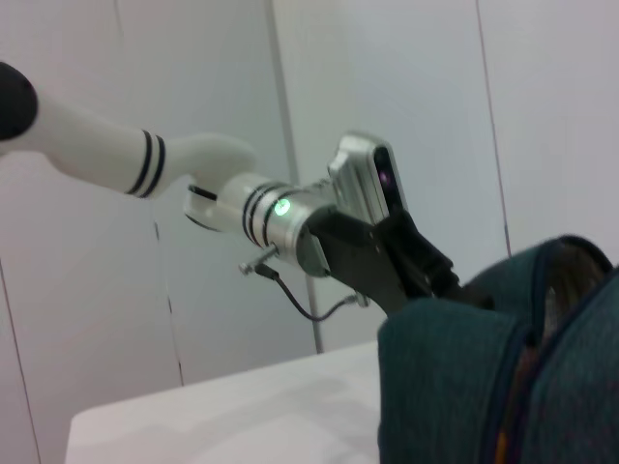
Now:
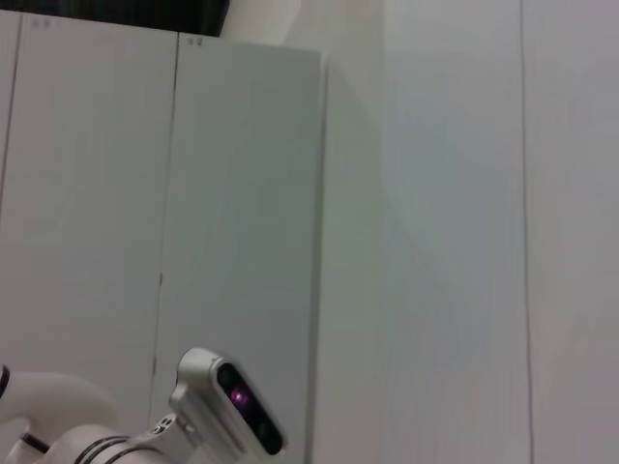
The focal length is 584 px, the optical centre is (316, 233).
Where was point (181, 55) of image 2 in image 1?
out of view
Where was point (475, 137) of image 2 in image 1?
out of view
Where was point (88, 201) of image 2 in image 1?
[56, 80]
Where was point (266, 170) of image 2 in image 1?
[222, 22]
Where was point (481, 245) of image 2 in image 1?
[443, 42]
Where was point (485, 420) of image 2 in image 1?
[461, 186]
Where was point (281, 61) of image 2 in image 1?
out of view
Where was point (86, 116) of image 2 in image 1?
out of view
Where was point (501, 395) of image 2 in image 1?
[472, 162]
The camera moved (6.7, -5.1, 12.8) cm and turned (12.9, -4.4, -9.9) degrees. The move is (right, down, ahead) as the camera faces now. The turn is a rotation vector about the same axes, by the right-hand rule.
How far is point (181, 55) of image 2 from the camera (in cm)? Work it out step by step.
Match in image 1: out of view, so can't triangulate
Depth ≈ 137.9 cm
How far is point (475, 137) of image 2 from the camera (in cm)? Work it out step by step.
Match in image 1: out of view, so can't triangulate
Depth ≈ 69.4 cm
